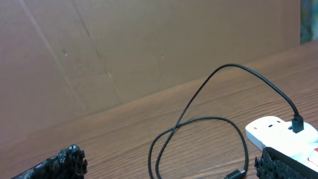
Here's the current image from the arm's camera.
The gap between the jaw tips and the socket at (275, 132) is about 0.219 metres.
